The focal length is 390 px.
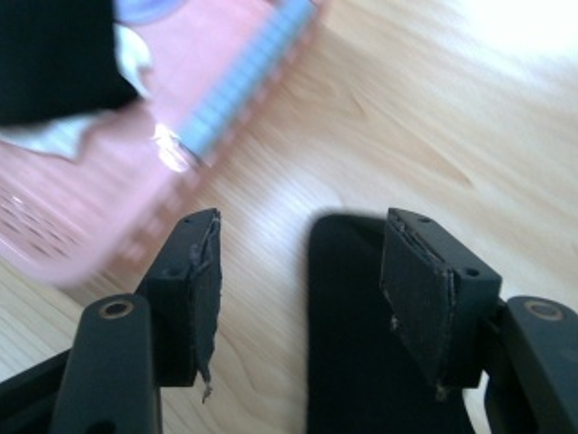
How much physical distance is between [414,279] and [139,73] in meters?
0.21

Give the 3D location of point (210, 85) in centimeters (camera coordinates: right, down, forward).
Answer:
(-4.8, -7.9, 23.5)

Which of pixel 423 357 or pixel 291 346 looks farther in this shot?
pixel 291 346

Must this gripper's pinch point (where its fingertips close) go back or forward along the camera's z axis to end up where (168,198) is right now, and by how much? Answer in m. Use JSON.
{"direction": "forward", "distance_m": 0.070}

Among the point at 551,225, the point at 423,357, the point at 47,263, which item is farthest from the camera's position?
the point at 551,225

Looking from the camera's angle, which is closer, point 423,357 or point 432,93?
point 423,357

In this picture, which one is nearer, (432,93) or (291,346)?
(291,346)

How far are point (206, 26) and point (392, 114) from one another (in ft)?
0.42

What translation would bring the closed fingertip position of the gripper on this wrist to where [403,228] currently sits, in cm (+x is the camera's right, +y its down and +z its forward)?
(2.4, -0.4, -1.9)

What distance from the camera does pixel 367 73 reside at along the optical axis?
0.24 metres

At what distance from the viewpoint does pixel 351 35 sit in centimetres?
24.9

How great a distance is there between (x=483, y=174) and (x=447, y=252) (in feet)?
0.58

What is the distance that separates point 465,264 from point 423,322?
1.5 cm

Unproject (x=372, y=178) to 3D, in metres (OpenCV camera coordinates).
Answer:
(0.048, -0.022, 0.229)

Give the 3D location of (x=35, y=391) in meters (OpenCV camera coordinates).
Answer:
(-0.040, 0.027, 0.059)

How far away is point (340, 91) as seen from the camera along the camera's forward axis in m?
0.24

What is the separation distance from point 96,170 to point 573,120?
0.28 metres

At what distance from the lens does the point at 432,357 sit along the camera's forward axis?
7.9cm

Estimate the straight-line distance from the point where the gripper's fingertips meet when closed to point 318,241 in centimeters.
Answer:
10.7

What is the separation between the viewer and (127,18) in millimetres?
240

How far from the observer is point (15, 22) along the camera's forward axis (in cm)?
21.7

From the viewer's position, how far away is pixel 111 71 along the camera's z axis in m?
0.22

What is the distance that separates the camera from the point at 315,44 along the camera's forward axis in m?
0.25

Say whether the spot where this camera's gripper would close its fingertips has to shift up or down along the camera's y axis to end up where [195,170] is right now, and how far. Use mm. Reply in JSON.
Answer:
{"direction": "up", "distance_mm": 30}

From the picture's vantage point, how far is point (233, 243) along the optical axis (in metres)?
0.22

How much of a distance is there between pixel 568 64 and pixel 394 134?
0.12 metres

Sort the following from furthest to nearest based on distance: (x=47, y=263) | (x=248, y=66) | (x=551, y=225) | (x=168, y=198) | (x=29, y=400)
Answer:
(x=551, y=225) → (x=168, y=198) → (x=248, y=66) → (x=47, y=263) → (x=29, y=400)
